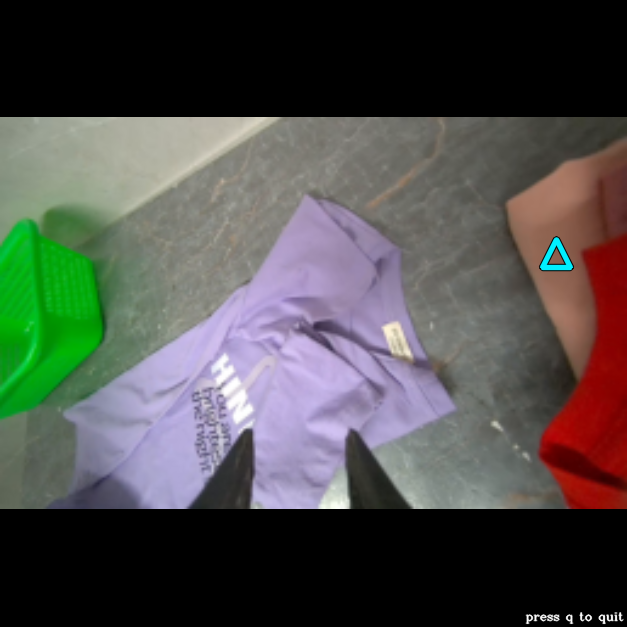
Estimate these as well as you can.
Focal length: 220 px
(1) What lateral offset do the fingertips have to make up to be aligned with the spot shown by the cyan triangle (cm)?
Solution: Right 18.2 centimetres
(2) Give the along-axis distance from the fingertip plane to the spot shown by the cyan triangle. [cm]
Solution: 9.2 centimetres
